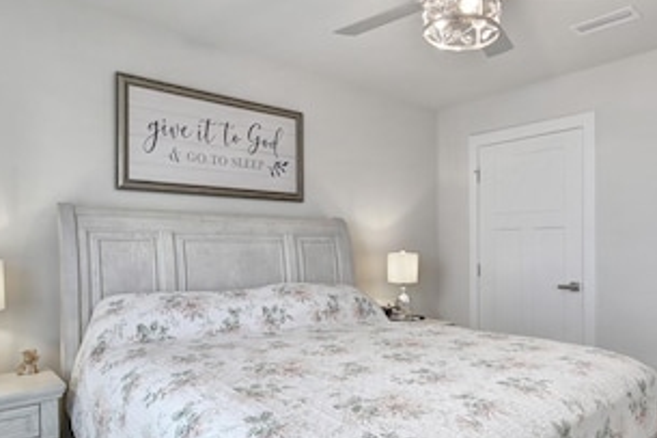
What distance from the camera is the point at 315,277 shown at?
344 cm

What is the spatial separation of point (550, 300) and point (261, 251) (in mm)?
2101

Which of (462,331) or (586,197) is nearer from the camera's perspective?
(462,331)

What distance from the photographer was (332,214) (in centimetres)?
383

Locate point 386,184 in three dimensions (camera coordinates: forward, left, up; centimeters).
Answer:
(414, -53, 27)

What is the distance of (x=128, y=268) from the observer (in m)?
2.89

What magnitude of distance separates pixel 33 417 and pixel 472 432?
1.87 meters

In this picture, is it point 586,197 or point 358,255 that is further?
point 358,255

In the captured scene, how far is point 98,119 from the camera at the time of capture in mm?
3042

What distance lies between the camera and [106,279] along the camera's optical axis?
9.25 feet

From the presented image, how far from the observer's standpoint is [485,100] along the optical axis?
4.10 m

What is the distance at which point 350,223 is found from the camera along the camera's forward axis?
3.92 meters

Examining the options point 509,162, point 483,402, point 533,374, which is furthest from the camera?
point 509,162

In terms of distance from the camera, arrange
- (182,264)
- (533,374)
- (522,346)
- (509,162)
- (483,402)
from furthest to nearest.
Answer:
1. (509,162)
2. (182,264)
3. (522,346)
4. (533,374)
5. (483,402)

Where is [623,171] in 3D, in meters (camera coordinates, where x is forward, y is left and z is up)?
(3.10, -1.99, 0.32)

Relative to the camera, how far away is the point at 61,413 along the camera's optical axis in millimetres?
2679

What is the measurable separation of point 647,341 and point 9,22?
395 cm

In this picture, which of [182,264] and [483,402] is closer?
[483,402]

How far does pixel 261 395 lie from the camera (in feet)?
4.91

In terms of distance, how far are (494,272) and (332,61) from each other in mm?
2031

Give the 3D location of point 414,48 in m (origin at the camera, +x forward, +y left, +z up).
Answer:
(3.24, -0.59, 1.07)

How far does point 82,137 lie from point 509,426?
8.64ft

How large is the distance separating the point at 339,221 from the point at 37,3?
6.60 ft
